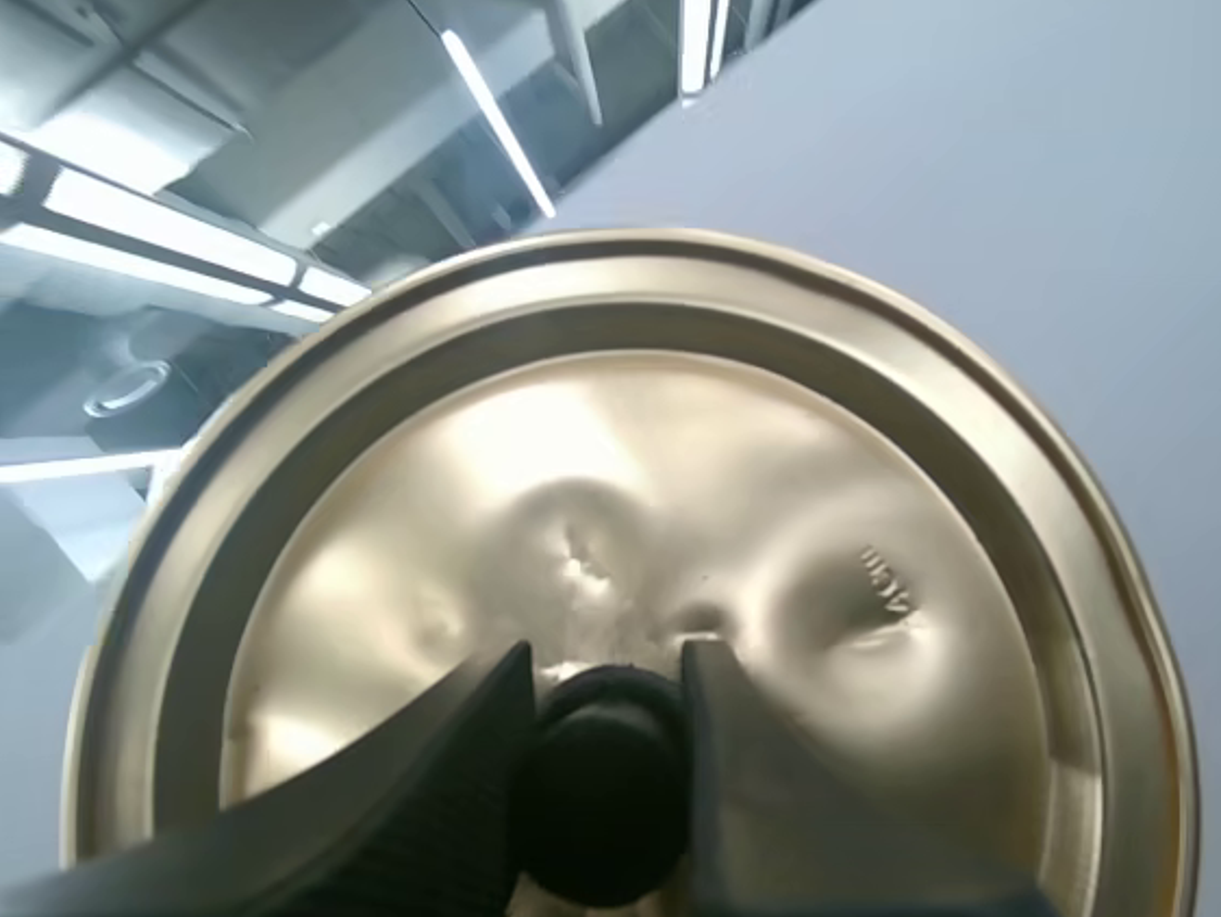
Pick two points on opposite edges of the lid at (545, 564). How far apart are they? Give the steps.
Real span: about 17.0 cm
Edges: (155, 515), (1166, 643)
Span in pixels = sqrt((1166 - 155)^2 + (643 - 515)^2) = 1019 px
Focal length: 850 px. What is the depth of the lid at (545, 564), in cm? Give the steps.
Distance = focal length * real span / span in pixels = 850 * 17.0 / 1019 = 14.2 cm
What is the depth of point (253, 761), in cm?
14.9
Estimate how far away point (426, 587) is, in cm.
15.2
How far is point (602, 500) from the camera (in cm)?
15.2
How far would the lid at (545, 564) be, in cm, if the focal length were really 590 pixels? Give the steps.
Distance = focal length * real span / span in pixels = 590 * 17.0 / 1019 = 9.8 cm
